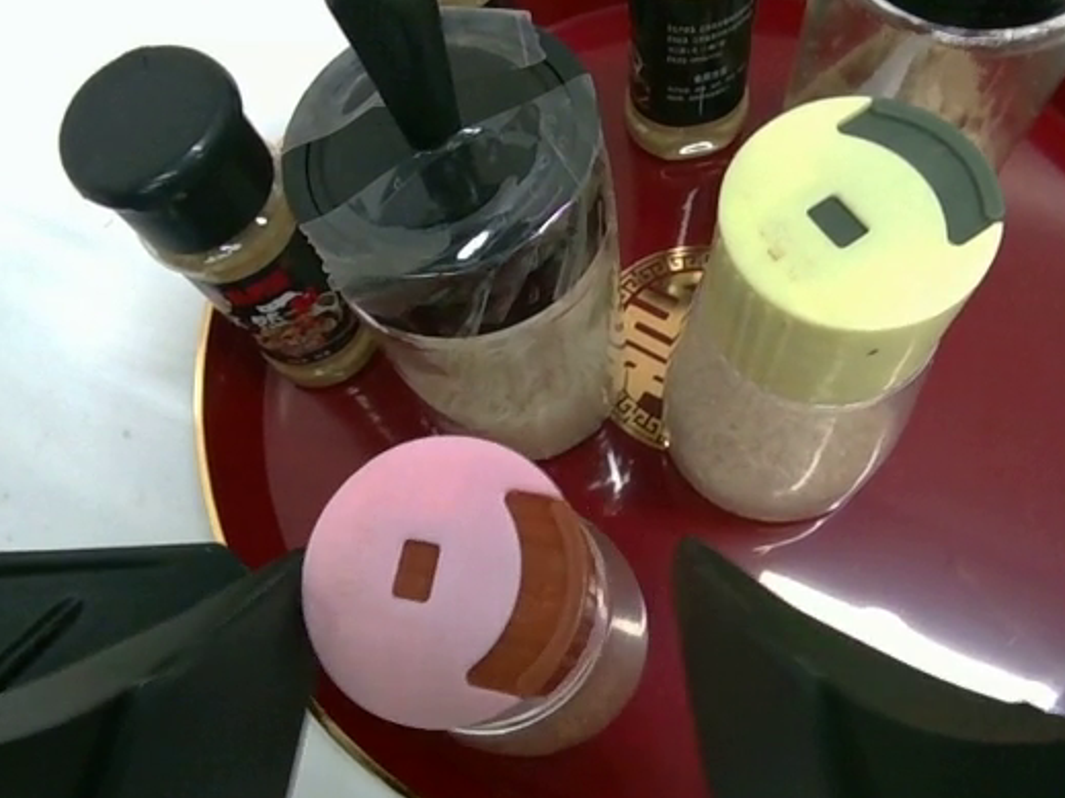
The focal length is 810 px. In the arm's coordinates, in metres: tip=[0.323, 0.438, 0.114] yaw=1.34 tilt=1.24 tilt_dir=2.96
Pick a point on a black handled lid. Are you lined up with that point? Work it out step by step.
Black handled lid: at (450, 226)
Spot straight below the gripper: (497, 563)
Gap right in the picture ≈ -0.003 m
Gap up in the picture ≈ 0.053 m
Picture right, in the arm's axes = (cos(yaw), sin(yaw)) = (cos(1.34), sin(1.34)) = (0.229, 0.973)
Picture up, in the arm's axes = (-sin(yaw), cos(yaw)) = (-0.973, 0.229)
Move = gap right * picture right + gap up * picture up = -0.003 * (0.229, 0.973) + 0.053 * (-0.973, 0.229) = (-0.052, 0.009) m
Goal = tip + move = (0.323, 0.438) + (-0.052, 0.009) = (0.271, 0.447) m
Length of the move = sqrt((-0.052)^2 + 0.009^2) = 0.053 m
Lined up (within 0.02 m)? 0.053 >= 0.02, so no
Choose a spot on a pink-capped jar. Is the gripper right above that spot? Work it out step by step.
Pink-capped jar: at (429, 595)
Spot straight below the gripper: (497, 563)
Gap right in the picture ≈ -0.007 m
Gap up in the picture ≈ -0.011 m
Picture right, in the arm's axes = (cos(yaw), sin(yaw)) = (cos(1.34), sin(1.34)) = (0.229, 0.973)
Picture up, in the arm's axes = (-sin(yaw), cos(yaw)) = (-0.973, 0.229)
Move = gap right * picture right + gap up * picture up = -0.007 * (0.229, 0.973) + (-0.011) * (-0.973, 0.229) = (0.009, -0.009) m
Goal = tip + move = (0.323, 0.438) + (0.009, -0.009) = (0.332, 0.429) m
Length of the move = sqrt(0.009^2 + (-0.009)^2) = 0.013 m
Lined up (within 0.02 m)? 0.013 < 0.02, so yes
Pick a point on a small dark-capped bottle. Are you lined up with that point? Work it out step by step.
Small dark-capped bottle: at (204, 185)
Spot straight below the gripper: (497, 563)
Gap right in the picture ≈ -0.060 m
Gap up in the picture ≈ 0.079 m
Picture right, in the arm's axes = (cos(yaw), sin(yaw)) = (cos(1.34), sin(1.34)) = (0.229, 0.973)
Picture up, in the arm's axes = (-sin(yaw), cos(yaw)) = (-0.973, 0.229)
Move = gap right * picture right + gap up * picture up = -0.060 * (0.229, 0.973) + 0.079 * (-0.973, 0.229) = (-0.091, -0.040) m
Goal = tip + move = (0.323, 0.438) + (-0.091, -0.040) = (0.232, 0.398) m
Length of the move = sqrt((-0.091)^2 + (-0.040)^2) = 0.099 m
Lined up (within 0.02 m)? 0.099 >= 0.02, so no
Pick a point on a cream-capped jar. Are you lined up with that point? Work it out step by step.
Cream-capped jar: at (827, 308)
Spot straight below the gripper: (497, 563)
Gap right in the picture ≈ 0.058 m
Gap up in the picture ≈ 0.032 m
Picture right, in the arm's axes = (cos(yaw), sin(yaw)) = (cos(1.34), sin(1.34)) = (0.229, 0.973)
Picture up, in the arm's axes = (-sin(yaw), cos(yaw)) = (-0.973, 0.229)
Move = gap right * picture right + gap up * picture up = 0.058 * (0.229, 0.973) + 0.032 * (-0.973, 0.229) = (-0.018, 0.064) m
Goal = tip + move = (0.323, 0.438) + (-0.018, 0.064) = (0.305, 0.502) m
Length of the move = sqrt((-0.018)^2 + 0.064^2) = 0.066 m
Lined up (within 0.02 m)? 0.066 >= 0.02, so no
